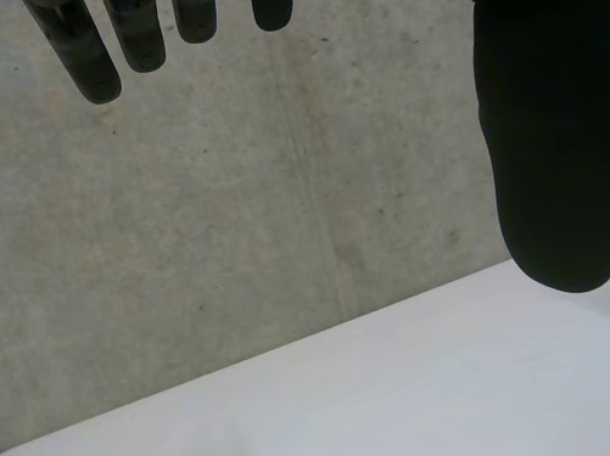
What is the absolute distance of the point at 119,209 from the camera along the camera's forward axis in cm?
64.8

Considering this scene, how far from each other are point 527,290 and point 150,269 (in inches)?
21.77

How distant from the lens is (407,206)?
2.527 feet

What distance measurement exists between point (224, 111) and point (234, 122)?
2.0cm

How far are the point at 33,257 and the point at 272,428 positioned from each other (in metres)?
0.385

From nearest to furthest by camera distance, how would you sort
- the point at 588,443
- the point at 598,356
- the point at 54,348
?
the point at 588,443
the point at 598,356
the point at 54,348

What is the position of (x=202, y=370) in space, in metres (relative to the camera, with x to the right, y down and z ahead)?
(-0.153, 0.213, 0.717)

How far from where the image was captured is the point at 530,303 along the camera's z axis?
0.681 m

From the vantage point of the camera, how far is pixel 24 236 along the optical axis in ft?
2.035

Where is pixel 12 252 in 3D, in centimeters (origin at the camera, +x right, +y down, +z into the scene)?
(-38.8, 3.3, 61.9)

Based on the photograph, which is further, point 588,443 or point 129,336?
point 129,336

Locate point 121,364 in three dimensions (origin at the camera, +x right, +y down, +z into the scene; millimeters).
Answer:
(-264, 196, 684)

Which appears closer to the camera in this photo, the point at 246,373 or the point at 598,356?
the point at 598,356

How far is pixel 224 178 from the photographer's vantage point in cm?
68.1

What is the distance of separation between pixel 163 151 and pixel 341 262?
31.5 centimetres

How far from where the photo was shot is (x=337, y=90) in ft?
2.320

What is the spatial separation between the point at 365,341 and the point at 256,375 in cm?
16.3

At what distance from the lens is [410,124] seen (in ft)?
2.456

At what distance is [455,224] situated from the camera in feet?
2.628

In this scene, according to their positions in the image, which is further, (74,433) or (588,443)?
(74,433)

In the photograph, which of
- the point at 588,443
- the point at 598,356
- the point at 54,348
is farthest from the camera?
the point at 54,348

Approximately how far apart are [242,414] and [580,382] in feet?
1.253

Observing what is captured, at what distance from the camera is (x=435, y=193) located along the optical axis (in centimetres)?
78.1
